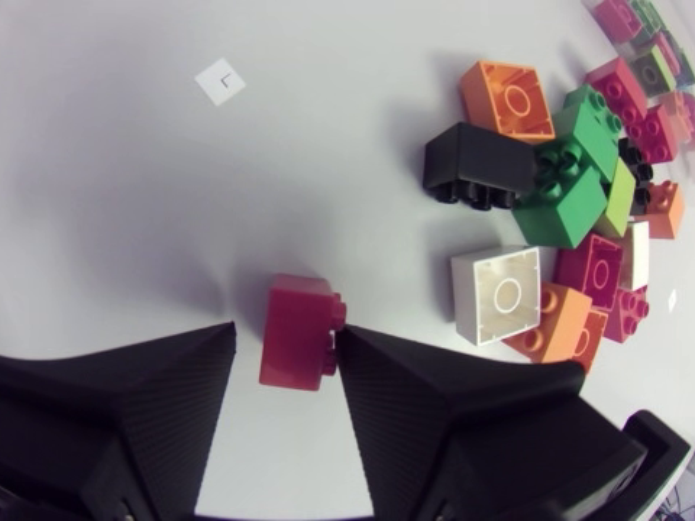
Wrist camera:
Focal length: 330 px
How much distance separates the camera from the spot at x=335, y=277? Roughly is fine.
126 mm
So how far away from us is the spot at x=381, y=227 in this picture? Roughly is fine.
127 mm
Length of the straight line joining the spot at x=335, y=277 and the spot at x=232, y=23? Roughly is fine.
118 mm
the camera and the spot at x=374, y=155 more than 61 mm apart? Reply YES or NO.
YES
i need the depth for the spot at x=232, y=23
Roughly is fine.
110 mm
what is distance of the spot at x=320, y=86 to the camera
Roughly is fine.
118 mm
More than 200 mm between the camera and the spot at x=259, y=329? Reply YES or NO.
NO
